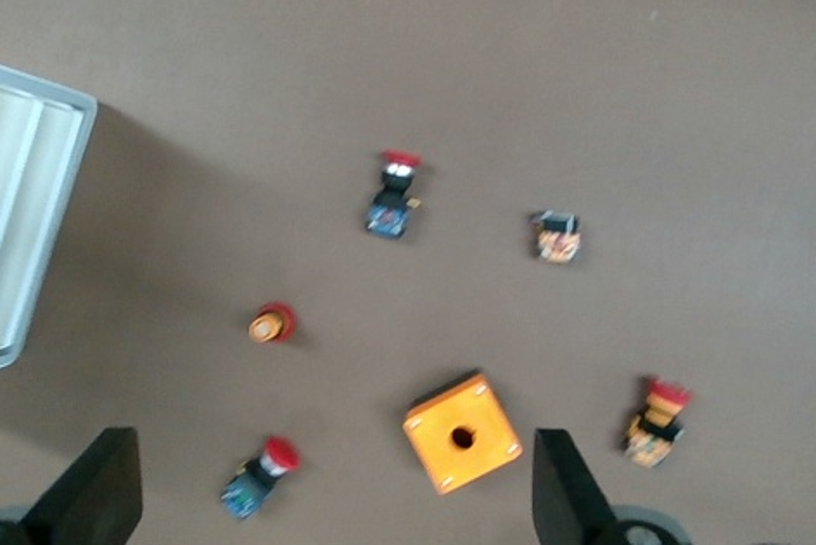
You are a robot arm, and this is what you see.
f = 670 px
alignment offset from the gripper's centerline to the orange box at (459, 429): Right 0.068m / down 0.155m
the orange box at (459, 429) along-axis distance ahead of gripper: 0.409m
